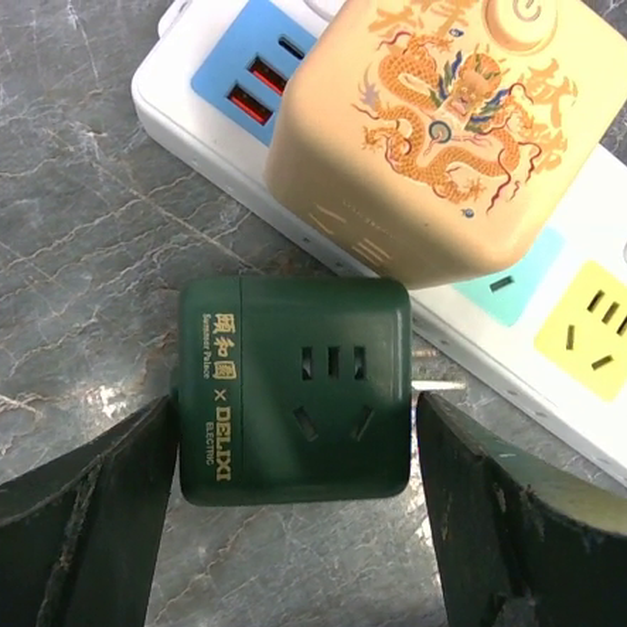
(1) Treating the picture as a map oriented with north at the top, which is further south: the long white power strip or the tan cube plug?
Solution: the long white power strip
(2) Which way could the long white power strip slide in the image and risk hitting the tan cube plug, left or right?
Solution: left
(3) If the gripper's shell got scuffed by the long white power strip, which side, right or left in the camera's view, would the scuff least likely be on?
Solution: left
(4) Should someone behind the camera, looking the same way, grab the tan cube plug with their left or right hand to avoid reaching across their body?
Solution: right
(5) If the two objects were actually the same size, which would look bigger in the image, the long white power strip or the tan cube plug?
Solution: the tan cube plug
